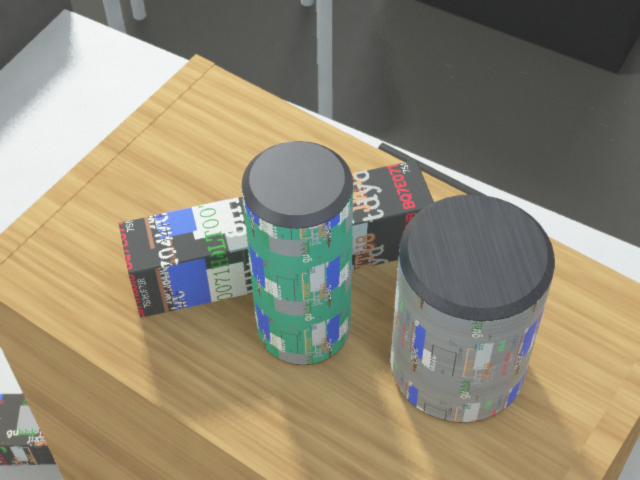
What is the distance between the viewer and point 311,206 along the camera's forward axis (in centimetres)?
50.3

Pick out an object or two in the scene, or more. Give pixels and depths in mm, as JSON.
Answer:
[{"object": "can", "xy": [468, 305], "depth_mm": 498}]

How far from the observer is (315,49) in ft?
7.839

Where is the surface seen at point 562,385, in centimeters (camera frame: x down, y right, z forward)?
(8.0, 13.3, 59.8)

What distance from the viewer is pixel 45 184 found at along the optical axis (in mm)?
1077

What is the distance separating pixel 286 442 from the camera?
57.9cm

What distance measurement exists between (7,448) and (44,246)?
0.925 ft

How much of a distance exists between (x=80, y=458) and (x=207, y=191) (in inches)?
9.40

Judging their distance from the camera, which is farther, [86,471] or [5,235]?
[86,471]

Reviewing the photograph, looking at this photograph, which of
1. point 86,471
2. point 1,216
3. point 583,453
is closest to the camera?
point 583,453

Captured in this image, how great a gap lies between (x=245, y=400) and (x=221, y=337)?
0.043m

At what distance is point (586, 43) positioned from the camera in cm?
231.2

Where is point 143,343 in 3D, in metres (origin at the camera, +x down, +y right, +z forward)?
(0.058, -0.100, 0.617)

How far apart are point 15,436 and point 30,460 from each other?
0.029m

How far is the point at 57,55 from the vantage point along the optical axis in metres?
1.184

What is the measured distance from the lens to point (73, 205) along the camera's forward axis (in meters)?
0.677

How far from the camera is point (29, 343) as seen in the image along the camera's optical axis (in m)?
0.660

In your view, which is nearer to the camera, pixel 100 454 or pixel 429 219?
pixel 429 219
